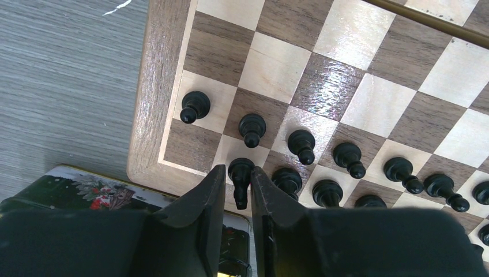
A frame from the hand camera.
Question: Along the tool's pointing axis, how far past the tip is the board at pixel column 347, row 73? Reply in plain English.
Answer: Around 2.8 centimetres forward.

Question: from the fingertips, is the black pawn at pixel column 398, row 167 under 20 centimetres away
Reply YES or NO.
Answer: YES

Question: Is it a move to the right to line the TCP up with the board at pixel column 347, row 73? Reply YES or NO.
Answer: YES

